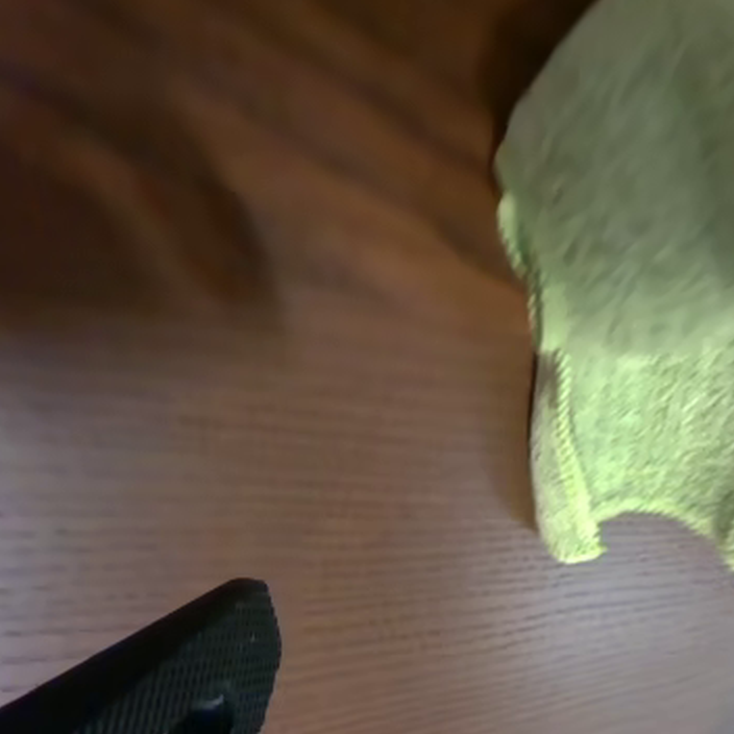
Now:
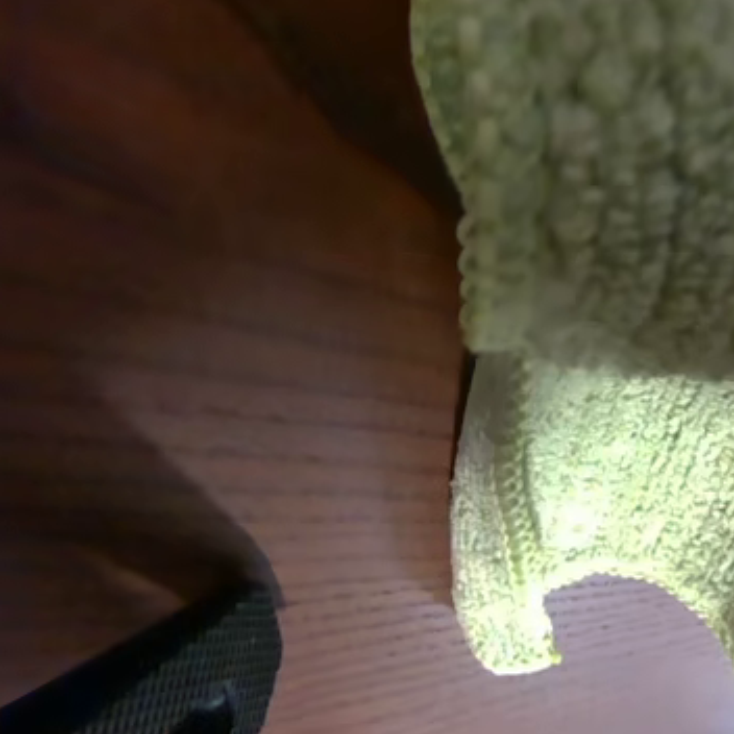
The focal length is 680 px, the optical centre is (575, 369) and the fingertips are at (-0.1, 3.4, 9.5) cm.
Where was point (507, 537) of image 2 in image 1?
[564, 467]
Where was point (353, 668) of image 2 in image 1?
[478, 568]
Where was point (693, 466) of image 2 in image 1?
[679, 427]
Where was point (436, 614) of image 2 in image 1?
[526, 535]
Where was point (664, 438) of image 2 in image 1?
[658, 411]
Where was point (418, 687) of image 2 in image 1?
[520, 587]
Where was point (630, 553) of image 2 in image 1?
[649, 494]
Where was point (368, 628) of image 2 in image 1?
[486, 541]
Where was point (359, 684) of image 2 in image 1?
[483, 581]
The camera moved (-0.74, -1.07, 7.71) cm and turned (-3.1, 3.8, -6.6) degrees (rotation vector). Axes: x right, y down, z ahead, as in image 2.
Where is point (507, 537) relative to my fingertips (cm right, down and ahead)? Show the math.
In image 1: (564, 467)
Lens distortion: small
Corrected for the turn = (564, 467) rotated by (3.1, -3.8, 6.6) degrees = (510, 426)
Shift in y = 426 - 537 = -111 px
Pixels from centre = 426 - 369 = 57 px
Depth = (focal length * move down - pixels from centre * move ahead) / shift = (680 * (-1.07) - 57 * 7.71) / (-111) = (-727.6 - 439.47) / (-111) = -1167.07 / (-111) = 10.5 cm
Right of the camera = (x - centre x) * depth / focal length = (507 - 575) * 10.5 / 680 = -1.1 cm
Down from the camera = (y - centre y) * depth / focal length = (537 - 369) * 10.5 / 680 = 2.6 cm
From the fingertips = (right, down, depth) - fingertips = (-1.1, 2.6, 10.5) - (-0.1, 3.4, 9.5) = (-1.0, -0.8, 1.0) cm
Between the fingers? maybe
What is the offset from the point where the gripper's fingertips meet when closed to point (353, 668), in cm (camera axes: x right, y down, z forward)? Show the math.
In image 1: (478, 568)
Lens distortion: small
Corrected for the turn = (478, 568) rotated by (3.1, -3.8, 6.6) degrees = (413, 516)
Shift in y = 516 - 668 = -152 px
Pixels from centre = 516 - 369 = 147 px
Depth = (focal length * move down - pixels from centre * move ahead) / shift = (680 * (-1.07) - 147 * 7.71) / (-152) = (-727.6 - 1133.37) / (-152) = -1860.97 / (-152) = 12.2 cm
Right of the camera = (x - centre x) * depth / focal length = (353 - 575) * 12.2 / 680 = -4.0 cm
Down from the camera = (y - centre y) * depth / focal length = (668 - 369) * 12.2 / 680 = 5.4 cm
From the fingertips = (right, down, depth) - fingertips = (-4.0, 5.4, 12.2) - (-0.1, 3.4, 9.5) = (-3.9, 2.0, 2.7) cm
Between the fingers? no
